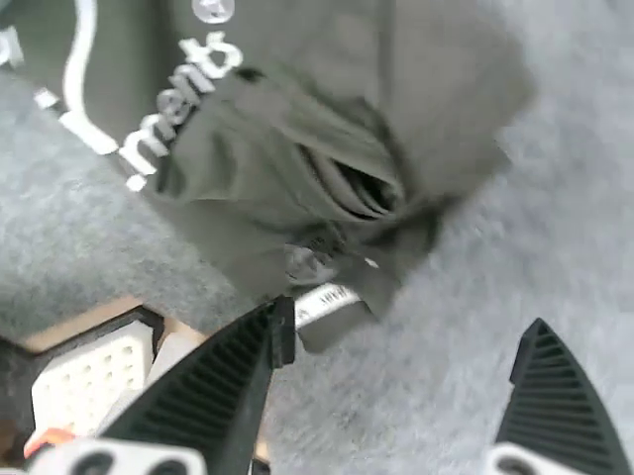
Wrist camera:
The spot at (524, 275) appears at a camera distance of 0.233m.
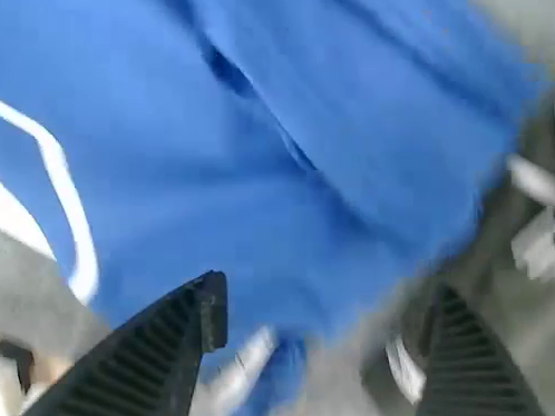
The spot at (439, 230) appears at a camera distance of 0.198m.
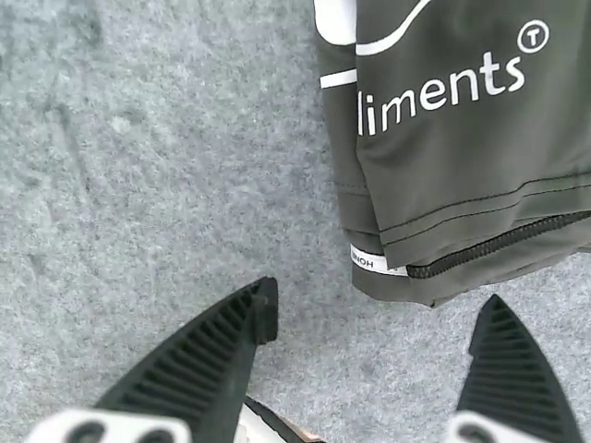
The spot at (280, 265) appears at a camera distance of 0.224m.
